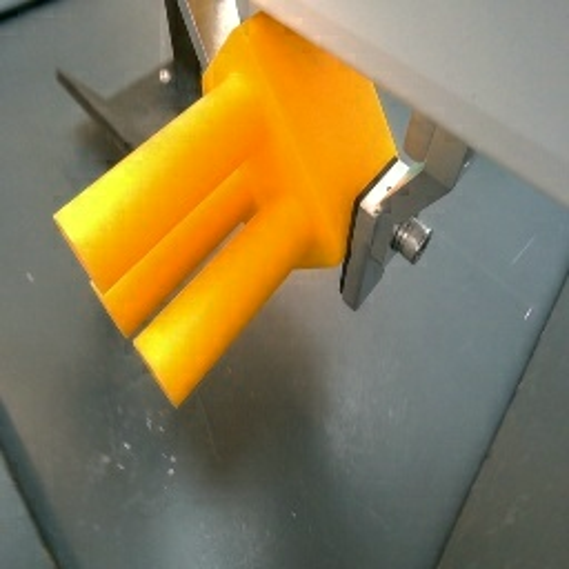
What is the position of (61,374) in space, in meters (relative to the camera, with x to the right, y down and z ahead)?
(-0.118, 0.037, 0.187)

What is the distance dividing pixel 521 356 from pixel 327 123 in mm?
166

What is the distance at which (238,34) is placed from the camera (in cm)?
10.3

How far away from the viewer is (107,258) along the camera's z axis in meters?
0.09

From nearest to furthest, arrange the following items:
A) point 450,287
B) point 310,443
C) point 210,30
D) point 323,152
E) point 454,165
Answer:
point 454,165
point 323,152
point 210,30
point 310,443
point 450,287

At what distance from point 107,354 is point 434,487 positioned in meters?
0.18

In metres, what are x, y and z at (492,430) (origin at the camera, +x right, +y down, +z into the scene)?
(0.112, 0.057, 0.180)

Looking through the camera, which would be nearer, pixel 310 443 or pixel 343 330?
pixel 310 443

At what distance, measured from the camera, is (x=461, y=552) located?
143 millimetres

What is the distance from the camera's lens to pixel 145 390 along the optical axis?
0.605ft

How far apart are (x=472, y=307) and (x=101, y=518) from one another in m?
0.22

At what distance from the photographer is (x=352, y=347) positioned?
19.9 centimetres

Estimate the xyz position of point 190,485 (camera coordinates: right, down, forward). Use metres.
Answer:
(-0.042, 0.072, 0.164)

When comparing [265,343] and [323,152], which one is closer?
[323,152]

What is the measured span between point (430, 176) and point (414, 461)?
0.387 ft

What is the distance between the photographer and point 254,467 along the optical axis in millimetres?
169

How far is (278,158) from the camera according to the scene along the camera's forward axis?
0.11 meters

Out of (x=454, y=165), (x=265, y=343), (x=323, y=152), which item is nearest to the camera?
(x=454, y=165)

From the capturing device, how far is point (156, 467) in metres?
0.17

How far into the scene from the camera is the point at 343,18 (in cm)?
7.3

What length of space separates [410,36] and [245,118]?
0.05m

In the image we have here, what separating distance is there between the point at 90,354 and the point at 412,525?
17.9 centimetres

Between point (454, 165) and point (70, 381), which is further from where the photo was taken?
point (70, 381)
